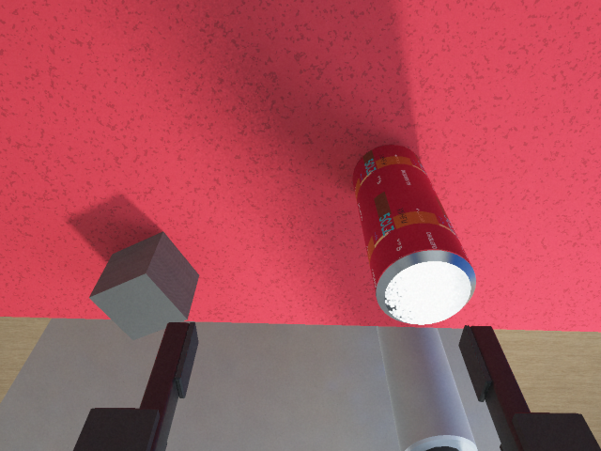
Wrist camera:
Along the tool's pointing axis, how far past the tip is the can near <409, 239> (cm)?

9 cm forward.

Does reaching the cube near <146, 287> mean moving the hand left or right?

The cube near <146, 287>? left.

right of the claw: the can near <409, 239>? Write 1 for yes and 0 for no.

1

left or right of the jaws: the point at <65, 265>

left

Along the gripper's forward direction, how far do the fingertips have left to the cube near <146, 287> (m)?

Around 0.15 m forward.

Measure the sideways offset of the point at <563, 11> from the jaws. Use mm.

154 mm right.

